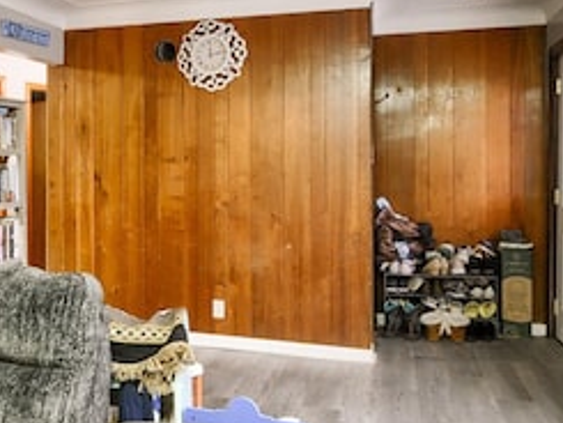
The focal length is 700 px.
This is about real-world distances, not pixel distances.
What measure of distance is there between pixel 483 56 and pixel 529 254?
1619 mm

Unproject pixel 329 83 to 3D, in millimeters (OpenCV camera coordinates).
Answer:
(293, -868, 4876)

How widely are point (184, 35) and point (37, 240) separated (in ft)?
8.51

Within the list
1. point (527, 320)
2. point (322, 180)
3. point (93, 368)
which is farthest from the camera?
point (527, 320)

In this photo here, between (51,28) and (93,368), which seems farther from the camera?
(51,28)

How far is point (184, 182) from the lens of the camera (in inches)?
200

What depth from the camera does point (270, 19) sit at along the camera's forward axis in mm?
4931

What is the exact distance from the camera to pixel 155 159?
5100 millimetres

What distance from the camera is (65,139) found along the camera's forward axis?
5.21m

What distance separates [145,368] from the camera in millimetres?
2303

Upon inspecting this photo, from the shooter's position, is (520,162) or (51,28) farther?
(520,162)

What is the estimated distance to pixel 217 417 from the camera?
245 centimetres

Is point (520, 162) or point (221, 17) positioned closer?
point (221, 17)

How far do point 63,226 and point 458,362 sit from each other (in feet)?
9.81

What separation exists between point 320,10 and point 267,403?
104 inches

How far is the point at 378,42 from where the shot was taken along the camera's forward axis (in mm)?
6220

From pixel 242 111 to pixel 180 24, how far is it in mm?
793

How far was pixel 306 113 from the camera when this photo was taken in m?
4.91

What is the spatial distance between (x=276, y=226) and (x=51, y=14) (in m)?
2.27

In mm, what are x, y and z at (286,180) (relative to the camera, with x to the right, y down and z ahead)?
(2, -219, 4959)

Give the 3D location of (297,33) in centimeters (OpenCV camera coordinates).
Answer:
(8, -123, 490)

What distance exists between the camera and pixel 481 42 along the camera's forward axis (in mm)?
6062

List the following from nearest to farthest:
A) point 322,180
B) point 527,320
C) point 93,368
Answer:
point 93,368
point 322,180
point 527,320
